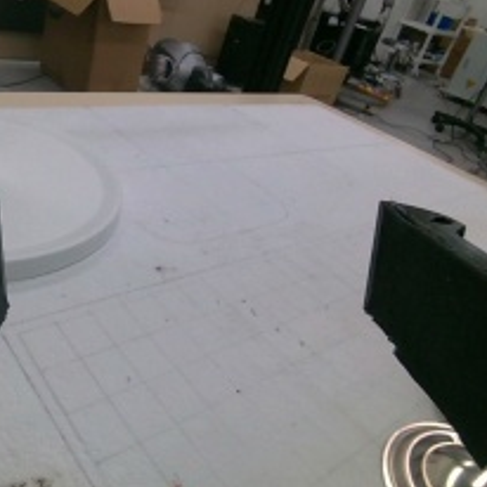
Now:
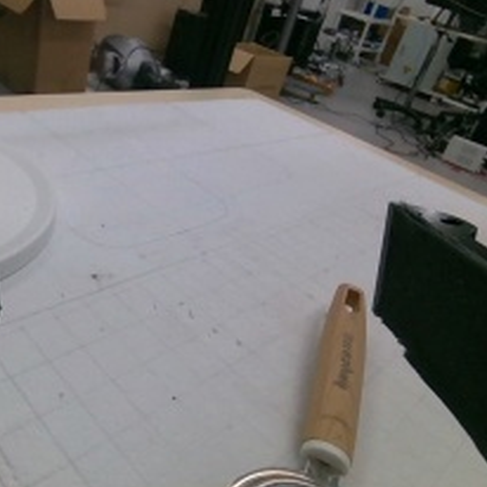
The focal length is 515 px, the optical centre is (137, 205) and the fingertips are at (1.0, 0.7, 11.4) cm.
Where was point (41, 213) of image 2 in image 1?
[107, 205]
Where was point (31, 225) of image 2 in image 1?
[98, 216]
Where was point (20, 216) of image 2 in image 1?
[87, 206]
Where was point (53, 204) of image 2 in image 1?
[118, 197]
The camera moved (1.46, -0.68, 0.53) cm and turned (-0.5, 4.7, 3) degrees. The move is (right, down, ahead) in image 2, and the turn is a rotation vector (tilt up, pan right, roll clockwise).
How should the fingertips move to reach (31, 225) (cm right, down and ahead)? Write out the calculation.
Match in image 1: (98, 216)
Lens distortion: small
Corrected for the turn = (98, 216) rotated by (0.5, -4.7, -3) degrees = (56, 215)
Parallax in x = 56 - 31 = 25 px
Pixels from centre = 56 - 137 = -81 px
Depth = (focal length * move right - pixels from centre * move ahead) / parallax = (515 * 1.46 - (-81) * 0.53) / 25 = (751.9 - (-42.93)) / 25 = 794.83 / 25 = 31.8 cm
Right of the camera = (x - centre x) * depth / focal length = (31 - 137) * 31.8 / 515 = -6.5 cm
Down from the camera = (y - centre y) * depth / focal length = (225 - 205) * 31.8 / 515 = 1.2 cm
From the fingertips = (right, down, depth) - fingertips = (-6.5, 1.2, 31.8) - (1.0, 0.7, 11.4) = (-7.5, 0.5, 20.4) cm
Between the fingers? no
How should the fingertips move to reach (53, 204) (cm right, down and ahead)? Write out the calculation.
Match in image 1: (118, 197)
Lens distortion: small
Corrected for the turn = (118, 197) rotated by (0.5, -4.7, -3) degrees = (75, 195)
Parallax in x = 75 - 53 = 22 px
Pixels from centre = 75 - 137 = -62 px
Depth = (focal length * move right - pixels from centre * move ahead) / parallax = (515 * 1.46 - (-62) * 0.53) / 22 = (751.9 - (-32.86)) / 22 = 784.76 / 22 = 35.7 cm
Right of the camera = (x - centre x) * depth / focal length = (53 - 137) * 35.7 / 515 = -5.8 cm
Down from the camera = (y - centre y) * depth / focal length = (204 - 205) * 35.7 / 515 = -0.1 cm
From the fingertips = (right, down, depth) - fingertips = (-5.8, -0.1, 35.7) - (1.0, 0.7, 11.4) = (-6.8, -0.8, 24.3) cm
Between the fingers? no
